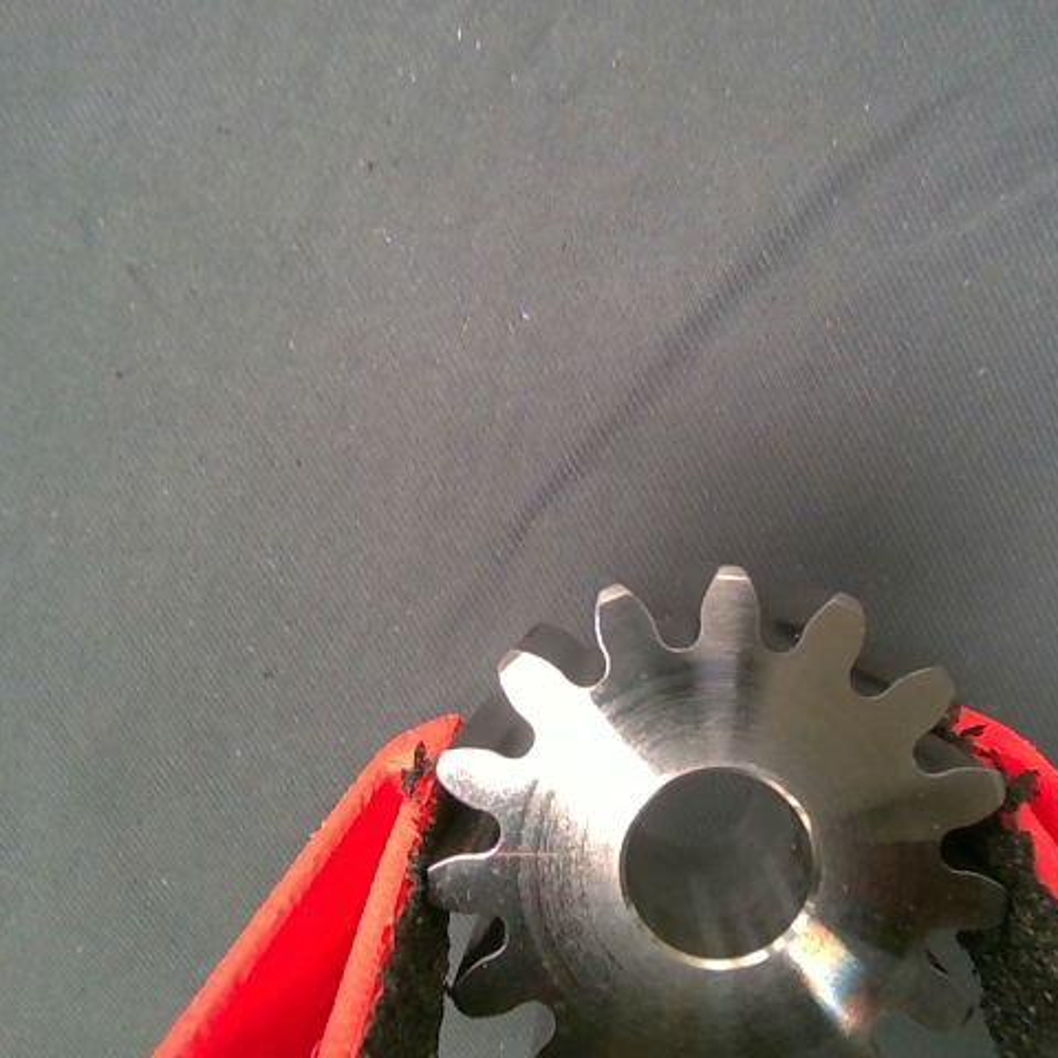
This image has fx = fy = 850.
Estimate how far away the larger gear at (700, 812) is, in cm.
7.2
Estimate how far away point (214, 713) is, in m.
0.150
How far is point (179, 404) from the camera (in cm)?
14.1
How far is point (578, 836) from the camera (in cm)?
7.1
